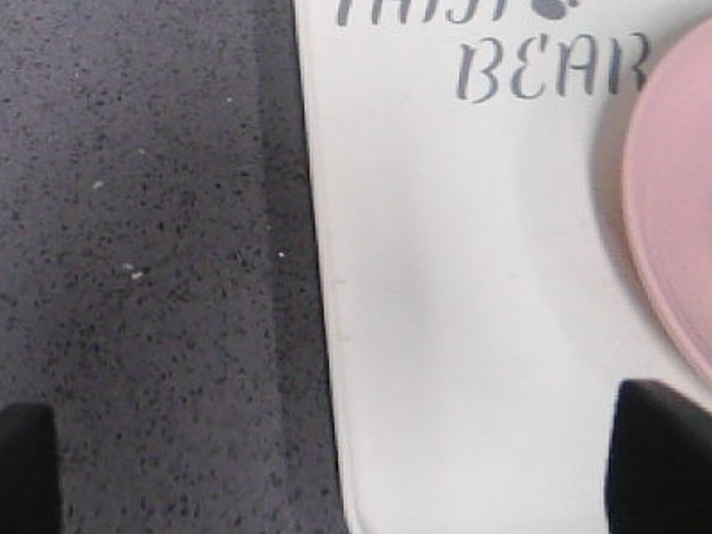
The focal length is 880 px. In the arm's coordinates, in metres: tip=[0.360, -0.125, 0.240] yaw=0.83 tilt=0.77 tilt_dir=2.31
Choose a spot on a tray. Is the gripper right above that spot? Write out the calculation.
Tray: pixel (481, 47)
Going straight down, the gripper lands at: (268, 522)
Gap right in the image ≈ 0.080 m
Gap up in the image ≈ 0.183 m
Image right, in the arm's axes = (cos(yaw), sin(yaw)) = (cos(0.83), sin(0.83)) = (0.675, 0.738)
Image up, in the arm's axes = (-sin(yaw), cos(yaw)) = (-0.738, 0.675)
Move = gap right × image right + gap up × image up = 0.080 × (0.675, 0.738) + 0.183 × (-0.738, 0.675) = (-0.081, 0.183) m
Goal = tip + move = (0.360, -0.125) + (-0.081, 0.183) = (0.279, 0.058) m
Distance to move = √((-0.081)² + 0.183²) = 0.200 m
Lined up (within 0.02 m)? 0.200 ≥ 0.02, so no
